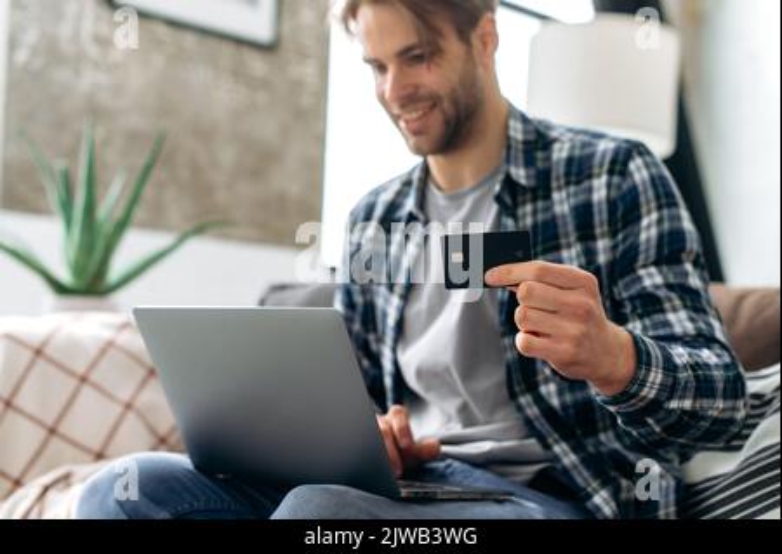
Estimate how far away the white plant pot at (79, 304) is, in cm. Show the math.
Endpoints: (50, 303), (117, 303)
Actual size ~ 9.8 cm
Size in pixels = 117 - 50 = 67 px
Focal length ~ 990 px
Distance from the camera = focal length * actual size / size in pixels = 990 * 9.8 / 67 = 144.8 cm
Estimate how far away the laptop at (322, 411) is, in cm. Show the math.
Endpoints: (134, 310), (509, 498)
Actual size ~ 27.9 cm
Size in pixels = sqrt((509 - 134)**2 + (498 - 310)**2) = 419 px
Distance from the camera = focal length * actual size / size in pixels = 990 * 27.9 / 419 = 65.9 cm
